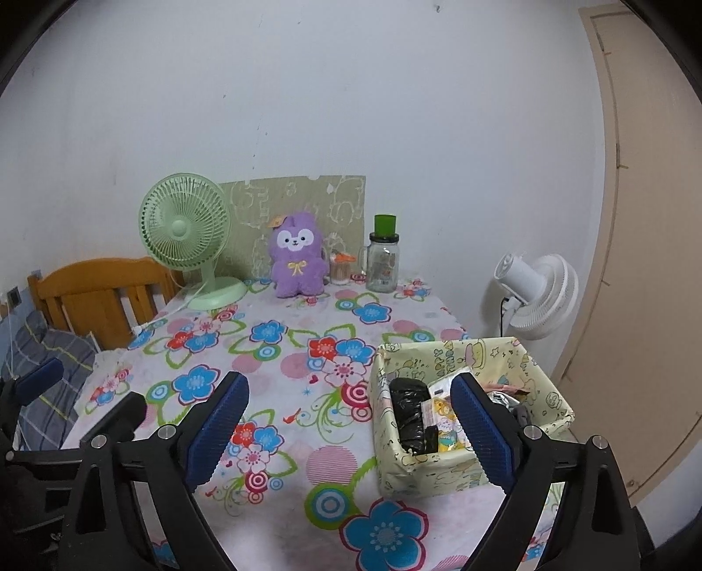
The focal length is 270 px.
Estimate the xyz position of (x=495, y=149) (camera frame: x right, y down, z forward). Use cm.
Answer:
(45.5, -47.2, 65.5)

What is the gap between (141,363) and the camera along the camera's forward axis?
392 mm

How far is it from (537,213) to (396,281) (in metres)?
0.616

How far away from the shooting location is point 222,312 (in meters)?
0.577

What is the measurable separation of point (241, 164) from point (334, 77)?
0.345m

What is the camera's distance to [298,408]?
0.339 m

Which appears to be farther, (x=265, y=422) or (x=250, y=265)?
(x=250, y=265)

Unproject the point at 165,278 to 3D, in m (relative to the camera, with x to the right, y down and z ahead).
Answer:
(-0.547, -0.068, 0.673)

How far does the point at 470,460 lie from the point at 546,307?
64.8 cm

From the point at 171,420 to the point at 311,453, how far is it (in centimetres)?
20.8

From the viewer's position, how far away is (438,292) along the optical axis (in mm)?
850

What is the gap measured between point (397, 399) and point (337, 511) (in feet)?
0.470

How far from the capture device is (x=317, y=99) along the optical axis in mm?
561

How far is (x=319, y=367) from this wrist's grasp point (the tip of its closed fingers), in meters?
0.301

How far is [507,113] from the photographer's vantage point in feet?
1.964

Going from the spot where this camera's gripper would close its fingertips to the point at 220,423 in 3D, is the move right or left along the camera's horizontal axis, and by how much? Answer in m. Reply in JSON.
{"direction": "left", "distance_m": 0.046}

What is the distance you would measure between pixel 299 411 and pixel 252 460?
9.5 cm

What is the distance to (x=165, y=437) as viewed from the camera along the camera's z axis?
63 millimetres

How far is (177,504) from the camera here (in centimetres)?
4.1

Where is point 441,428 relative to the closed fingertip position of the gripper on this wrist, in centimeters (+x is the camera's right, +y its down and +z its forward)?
(8.7, 8.5, 9.7)

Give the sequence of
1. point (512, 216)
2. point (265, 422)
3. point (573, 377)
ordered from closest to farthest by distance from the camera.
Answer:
point (265, 422), point (512, 216), point (573, 377)

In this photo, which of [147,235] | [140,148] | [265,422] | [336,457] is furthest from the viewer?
[140,148]

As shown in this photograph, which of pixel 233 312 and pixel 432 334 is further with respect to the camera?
pixel 233 312

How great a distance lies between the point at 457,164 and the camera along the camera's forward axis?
674mm

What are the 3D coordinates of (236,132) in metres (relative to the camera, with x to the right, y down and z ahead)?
(-0.300, -0.448, 0.573)

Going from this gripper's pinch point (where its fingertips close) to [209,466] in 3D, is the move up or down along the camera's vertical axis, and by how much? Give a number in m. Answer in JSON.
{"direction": "down", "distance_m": 0.018}

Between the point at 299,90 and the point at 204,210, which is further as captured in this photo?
the point at 299,90
